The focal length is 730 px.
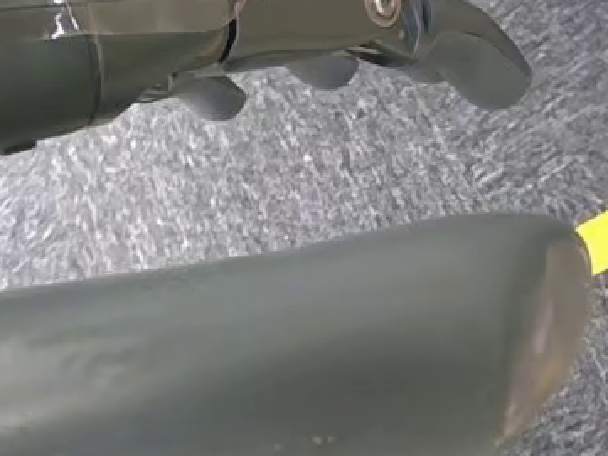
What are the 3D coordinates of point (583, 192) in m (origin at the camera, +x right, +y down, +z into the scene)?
(0.214, -0.027, 0.553)

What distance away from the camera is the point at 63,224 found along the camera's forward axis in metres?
0.802

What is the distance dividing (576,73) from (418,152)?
0.462 ft

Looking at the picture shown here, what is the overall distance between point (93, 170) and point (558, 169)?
1.599 feet

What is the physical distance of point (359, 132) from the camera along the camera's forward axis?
0.662 m

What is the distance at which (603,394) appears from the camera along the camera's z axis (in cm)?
51.1

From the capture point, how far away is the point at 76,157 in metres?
0.817

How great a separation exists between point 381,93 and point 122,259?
0.314m

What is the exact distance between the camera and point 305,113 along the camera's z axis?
69.4 centimetres

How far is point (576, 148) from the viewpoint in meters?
0.565

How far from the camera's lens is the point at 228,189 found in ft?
2.341

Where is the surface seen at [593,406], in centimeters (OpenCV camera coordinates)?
(20.9, 12.9, 51.2)

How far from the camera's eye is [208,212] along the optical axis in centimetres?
71.6

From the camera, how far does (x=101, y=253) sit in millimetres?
767

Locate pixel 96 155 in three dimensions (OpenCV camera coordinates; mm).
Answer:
(-226, -78, 804)
